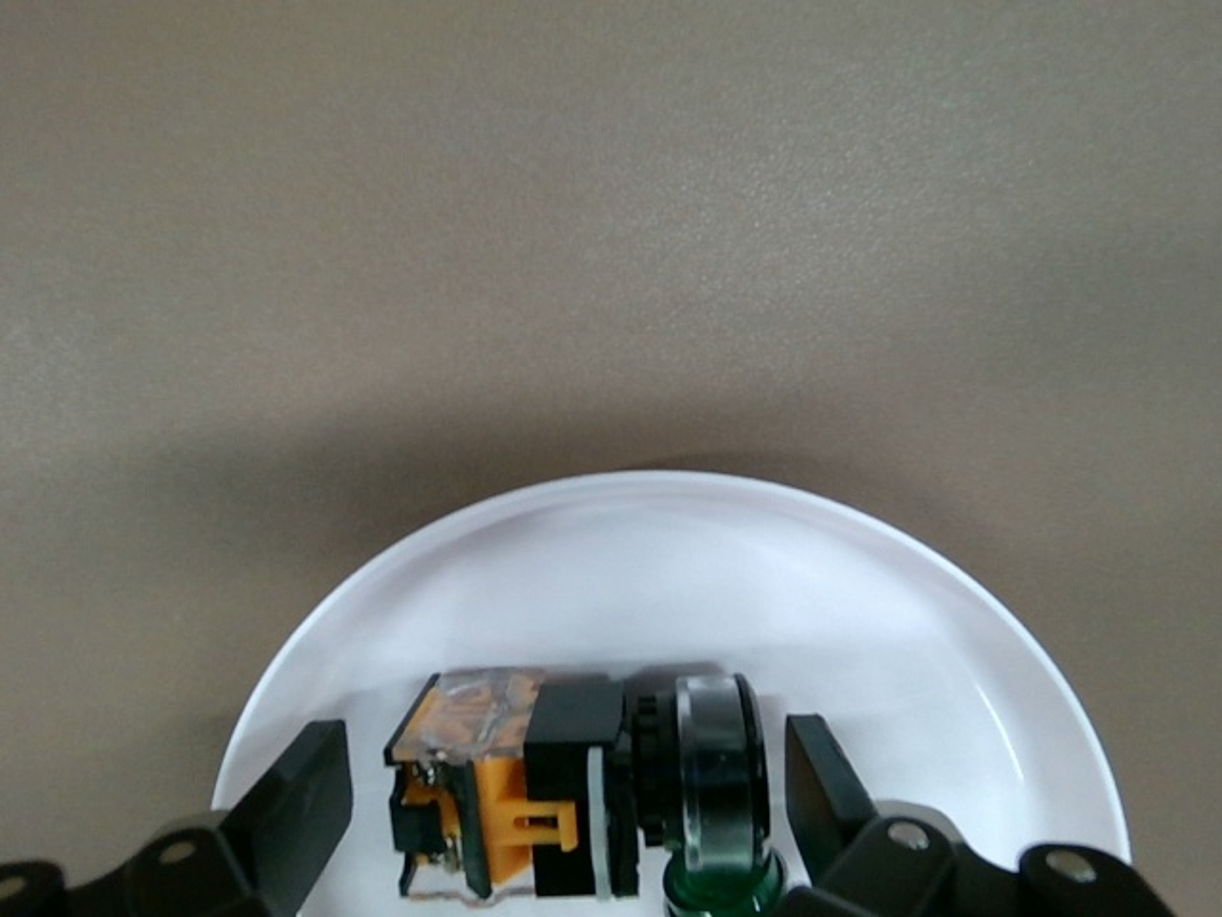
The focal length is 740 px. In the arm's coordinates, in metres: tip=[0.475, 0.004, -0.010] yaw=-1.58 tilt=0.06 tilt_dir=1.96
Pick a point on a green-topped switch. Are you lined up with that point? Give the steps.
Green-topped switch: at (722, 889)
Spot straight below the gripper: (566, 730)
Error right in the picture: about 0.032 m
Error up in the picture: about -0.023 m
Picture right, in the arm's axes = (cos(yaw), sin(yaw)) = (cos(-1.58), sin(-1.58)) = (-0.009, -1.000)
Picture up, in the arm's axes = (-sin(yaw), cos(yaw)) = (1.000, -0.009)
Move = error right * picture right + error up * picture up = 0.032 * (-0.009, -1.000) + (-0.023) * (1.000, -0.009) = (-0.023, -0.032) m
Goal = tip + move = (0.475, 0.004) + (-0.023, -0.032) = (0.452, -0.028) m
Distance to move = sqrt((-0.023)^2 + (-0.032)^2) = 0.039 m
Lined up (within 0.02 m)? 0.039 >= 0.02, so no
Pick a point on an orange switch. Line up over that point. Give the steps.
Orange switch: at (526, 784)
Spot straight below the gripper: (566, 730)
Error right in the picture: about -0.003 m
Error up in the picture: about 0.008 m, after correcting for the viewing angle (in raw pixels, the point is below the landing spot)
Picture right, in the arm's axes = (cos(yaw), sin(yaw)) = (cos(-1.58), sin(-1.58)) = (-0.009, -1.000)
Picture up, in the arm's axes = (-sin(yaw), cos(yaw)) = (1.000, -0.009)
Move = error right * picture right + error up * picture up = -0.003 * (-0.009, -1.000) + 0.008 * (1.000, -0.009) = (0.008, 0.003) m
Goal = tip + move = (0.475, 0.004) + (0.008, 0.003) = (0.483, 0.007) m
Distance to move = sqrt(0.008^2 + 0.003^2) = 0.009 m
Lined up to begin with (within 0.02 m)? 0.009 < 0.02, so yes
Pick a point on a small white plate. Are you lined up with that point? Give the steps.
Small white plate: at (764, 554)
Spot straight below the gripper: (566, 730)
Error right in the picture: about 0.042 m
Error up in the picture: about 0.042 m
Picture right, in the arm's axes = (cos(yaw), sin(yaw)) = (cos(-1.58), sin(-1.58)) = (-0.009, -1.000)
Picture up, in the arm's axes = (-sin(yaw), cos(yaw)) = (1.000, -0.009)
Move = error right * picture right + error up * picture up = 0.042 * (-0.009, -1.000) + 0.042 * (1.000, -0.009) = (0.042, -0.042) m
Goal = tip + move = (0.475, 0.004) + (0.042, -0.042) = (0.517, -0.038) m
Distance to move = sqrt(0.042^2 + (-0.042)^2) = 0.059 m
Lined up (within 0.02 m)? 0.059 >= 0.02, so no
